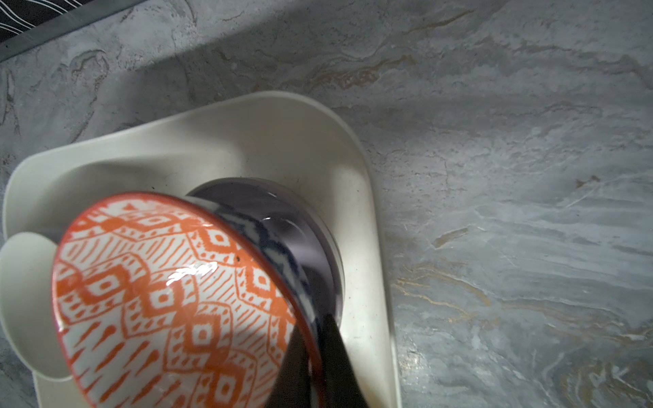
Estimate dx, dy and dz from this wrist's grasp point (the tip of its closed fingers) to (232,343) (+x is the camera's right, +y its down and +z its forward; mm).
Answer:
(-45, 26, 35)

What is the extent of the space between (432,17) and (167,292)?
0.748 ft

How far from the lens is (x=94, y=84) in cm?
23.1

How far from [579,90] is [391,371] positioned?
21.2cm

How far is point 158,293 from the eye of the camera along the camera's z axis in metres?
0.129

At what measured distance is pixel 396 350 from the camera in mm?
174

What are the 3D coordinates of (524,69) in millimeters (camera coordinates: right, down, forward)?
(128, -73, 139)

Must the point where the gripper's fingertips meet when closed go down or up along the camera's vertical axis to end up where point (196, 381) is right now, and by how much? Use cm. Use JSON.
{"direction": "down", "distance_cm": 4.0}

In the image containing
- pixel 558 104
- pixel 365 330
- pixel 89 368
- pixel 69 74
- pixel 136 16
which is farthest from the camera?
pixel 69 74

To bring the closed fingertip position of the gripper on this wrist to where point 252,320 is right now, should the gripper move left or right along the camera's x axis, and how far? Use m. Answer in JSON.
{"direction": "left", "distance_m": 0.034}

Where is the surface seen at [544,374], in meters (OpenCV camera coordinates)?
(0.151, 0.108, 0.150)

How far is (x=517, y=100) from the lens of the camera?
0.464ft

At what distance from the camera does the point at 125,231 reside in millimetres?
112

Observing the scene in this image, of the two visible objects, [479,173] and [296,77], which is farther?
[296,77]

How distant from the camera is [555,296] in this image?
0.145 meters

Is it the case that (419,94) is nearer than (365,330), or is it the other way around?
(419,94)

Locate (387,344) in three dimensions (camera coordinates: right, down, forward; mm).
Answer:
(56, 105, 176)

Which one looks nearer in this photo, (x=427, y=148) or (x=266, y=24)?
(x=427, y=148)

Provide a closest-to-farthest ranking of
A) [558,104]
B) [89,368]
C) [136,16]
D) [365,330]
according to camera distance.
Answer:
[89,368], [558,104], [365,330], [136,16]

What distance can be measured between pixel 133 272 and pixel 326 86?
0.163 meters

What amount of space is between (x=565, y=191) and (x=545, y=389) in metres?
0.122

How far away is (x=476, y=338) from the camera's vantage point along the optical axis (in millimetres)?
159

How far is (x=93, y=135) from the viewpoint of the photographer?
237 millimetres

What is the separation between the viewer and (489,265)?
0.153 metres

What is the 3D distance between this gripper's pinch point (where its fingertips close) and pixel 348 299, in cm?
9.3

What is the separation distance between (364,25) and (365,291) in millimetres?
182

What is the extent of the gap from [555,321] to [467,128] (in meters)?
0.129
